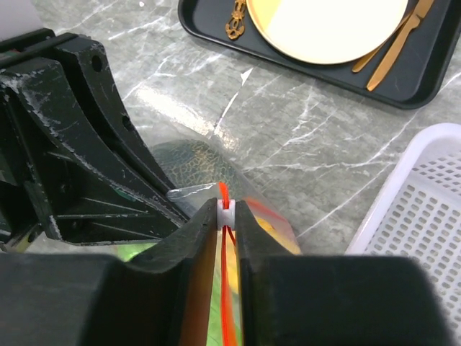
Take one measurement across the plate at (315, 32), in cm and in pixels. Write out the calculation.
Physical size: about 16.8 cm
Opposite edges: (259, 32), (392, 32)
Size in the image = 392 - 259 = 133 px
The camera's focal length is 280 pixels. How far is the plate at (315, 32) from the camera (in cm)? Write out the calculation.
Depth = focal length * physical size / size in the image = 280 * 16.8 / 133 = 35.4 cm
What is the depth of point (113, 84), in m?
0.14
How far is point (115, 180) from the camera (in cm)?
13.6
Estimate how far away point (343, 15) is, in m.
0.36
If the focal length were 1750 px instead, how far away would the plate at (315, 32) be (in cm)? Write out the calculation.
Depth = focal length * physical size / size in the image = 1750 * 16.8 / 133 = 221.1 cm
